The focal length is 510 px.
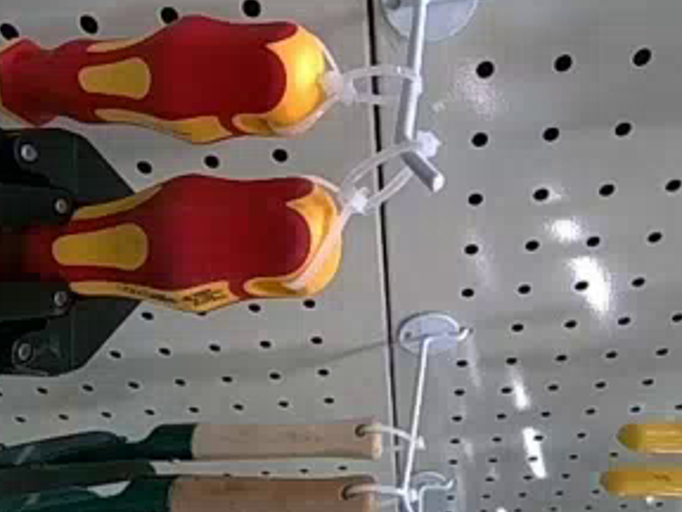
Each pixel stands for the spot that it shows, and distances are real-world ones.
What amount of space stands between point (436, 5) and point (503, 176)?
0.079 meters

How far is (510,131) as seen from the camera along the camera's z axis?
0.208 meters

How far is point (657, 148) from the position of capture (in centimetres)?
21.2

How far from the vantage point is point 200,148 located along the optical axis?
212 millimetres

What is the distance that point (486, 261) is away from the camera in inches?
9.88

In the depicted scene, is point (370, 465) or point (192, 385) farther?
point (370, 465)

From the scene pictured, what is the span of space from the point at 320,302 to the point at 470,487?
0.758 ft

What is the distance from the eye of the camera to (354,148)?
21.2 cm

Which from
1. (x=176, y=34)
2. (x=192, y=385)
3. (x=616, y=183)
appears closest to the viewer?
(x=176, y=34)

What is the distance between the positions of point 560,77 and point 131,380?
278mm

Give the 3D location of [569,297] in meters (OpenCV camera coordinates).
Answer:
(0.120, 0.022, 0.266)

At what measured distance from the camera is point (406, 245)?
0.244m

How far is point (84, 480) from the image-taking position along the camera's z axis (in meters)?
0.262

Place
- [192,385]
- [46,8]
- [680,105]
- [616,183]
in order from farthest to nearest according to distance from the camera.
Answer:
[192,385] > [616,183] > [680,105] > [46,8]

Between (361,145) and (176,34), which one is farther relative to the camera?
(361,145)

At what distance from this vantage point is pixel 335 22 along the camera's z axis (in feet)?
0.592

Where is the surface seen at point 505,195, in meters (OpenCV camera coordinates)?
(0.074, -0.027, 0.227)

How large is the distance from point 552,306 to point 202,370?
0.659 ft

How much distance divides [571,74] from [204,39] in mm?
142

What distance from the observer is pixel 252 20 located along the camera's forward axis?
0.180 metres

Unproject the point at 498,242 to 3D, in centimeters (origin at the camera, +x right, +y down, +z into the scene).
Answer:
(7.5, -0.6, 24.4)

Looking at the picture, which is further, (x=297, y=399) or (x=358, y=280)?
(x=297, y=399)

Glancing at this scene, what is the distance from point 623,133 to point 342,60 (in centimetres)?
12.2
